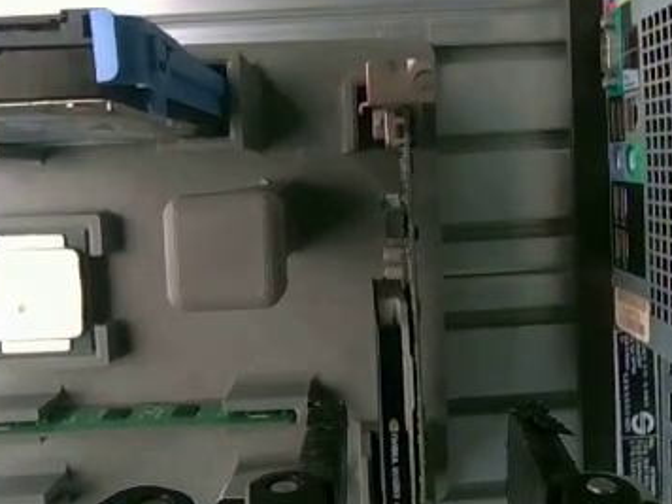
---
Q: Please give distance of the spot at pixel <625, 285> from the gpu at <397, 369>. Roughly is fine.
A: About 4 in.
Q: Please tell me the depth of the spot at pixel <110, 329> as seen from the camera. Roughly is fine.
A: About 13 in.
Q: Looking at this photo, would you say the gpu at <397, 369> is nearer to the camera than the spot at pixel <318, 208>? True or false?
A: True.
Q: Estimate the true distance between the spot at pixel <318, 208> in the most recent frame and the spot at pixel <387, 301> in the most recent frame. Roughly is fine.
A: About 3 in.
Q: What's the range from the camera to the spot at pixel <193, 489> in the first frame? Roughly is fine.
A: About 14 in.
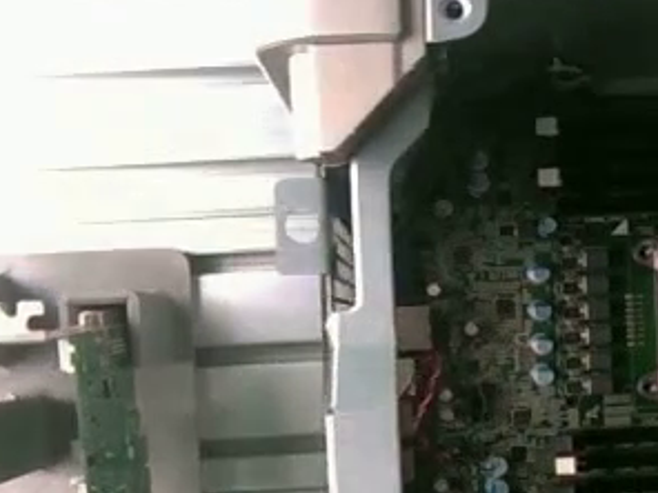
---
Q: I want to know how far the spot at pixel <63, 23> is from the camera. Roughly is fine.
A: About 16 in.
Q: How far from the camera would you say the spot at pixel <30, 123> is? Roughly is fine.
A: About 16 in.
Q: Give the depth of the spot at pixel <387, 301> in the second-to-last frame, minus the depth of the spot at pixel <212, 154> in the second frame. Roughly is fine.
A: -5 in.
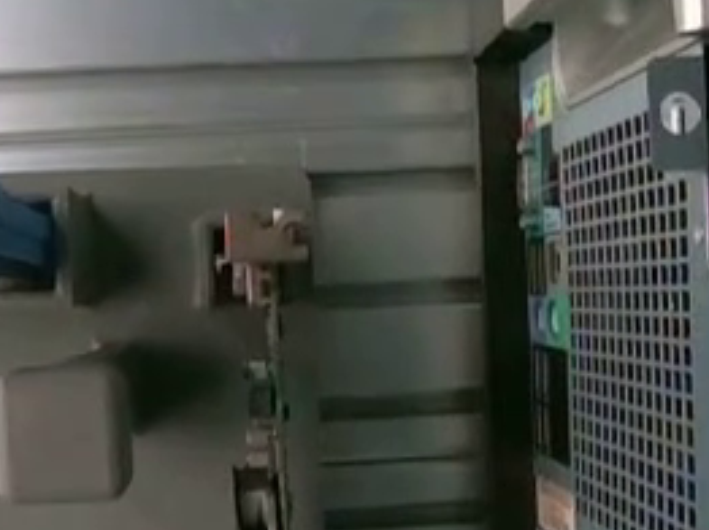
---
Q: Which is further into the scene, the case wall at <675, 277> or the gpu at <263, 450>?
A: The gpu.
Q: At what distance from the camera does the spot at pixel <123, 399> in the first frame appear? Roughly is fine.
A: About 13 in.
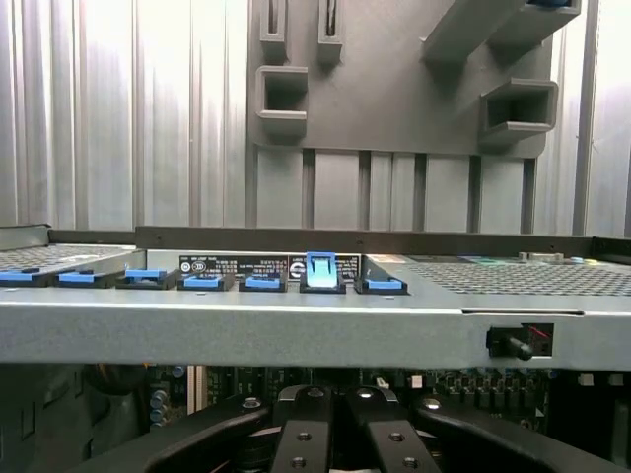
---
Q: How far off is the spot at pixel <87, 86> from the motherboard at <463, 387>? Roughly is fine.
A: About 13 in.
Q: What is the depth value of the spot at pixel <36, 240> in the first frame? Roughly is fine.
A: About 13 in.
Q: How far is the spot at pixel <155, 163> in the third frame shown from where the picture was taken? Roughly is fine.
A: About 15 in.
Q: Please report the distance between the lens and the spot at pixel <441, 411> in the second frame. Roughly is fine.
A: About 14 in.
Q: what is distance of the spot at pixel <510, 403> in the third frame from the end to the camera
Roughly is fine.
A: About 14 in.
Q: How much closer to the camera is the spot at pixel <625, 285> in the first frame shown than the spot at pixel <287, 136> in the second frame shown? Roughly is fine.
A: 4 in.
